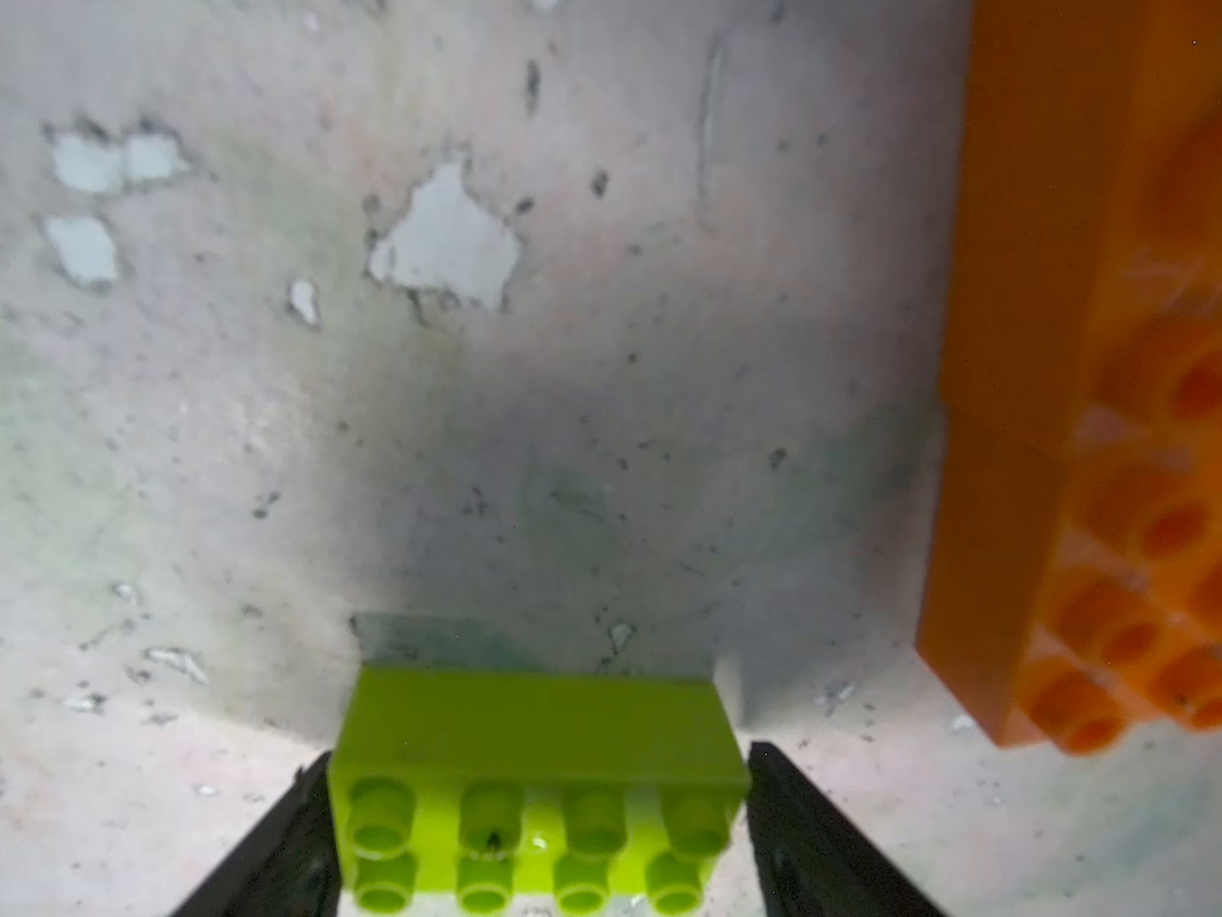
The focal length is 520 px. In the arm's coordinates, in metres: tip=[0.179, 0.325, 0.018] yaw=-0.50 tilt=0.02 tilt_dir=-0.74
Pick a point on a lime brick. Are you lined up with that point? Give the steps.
Lime brick: pixel (538, 800)
Spot straight below the gripper: (538, 767)
Gap right in the image ~ -0.001 m
Gap up in the image ~ 0.012 m (as if seen from straight overhead; perspective puts the point's pixel below the landing spot)
Image right, in the arm's axes = (cos(yaw), sin(yaw)) = (cos(-0.50), sin(-0.50)) = (0.878, -0.479)
Image up, in the arm's axes = (-sin(yaw), cos(yaw)) = (0.479, 0.878)
Move = gap right * image right + gap up * image up = -0.001 * (0.878, -0.479) + 0.012 * (0.479, 0.878) = (0.005, 0.011) m
New position = tip + move = (0.179, 0.325) + (0.005, 0.011) = (0.184, 0.336) m
Length of the move = sqrt(0.005**2 + 0.011**2) = 0.012 m
Lined up (within 0.02 m)? 0.012 < 0.02, so yes
